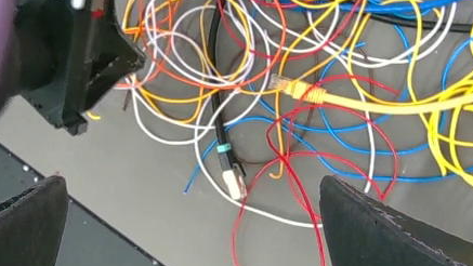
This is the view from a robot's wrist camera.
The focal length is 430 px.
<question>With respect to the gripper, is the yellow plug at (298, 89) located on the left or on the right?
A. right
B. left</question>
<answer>A. right</answer>
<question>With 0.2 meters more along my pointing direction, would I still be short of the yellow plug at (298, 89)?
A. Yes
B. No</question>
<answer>B. No</answer>
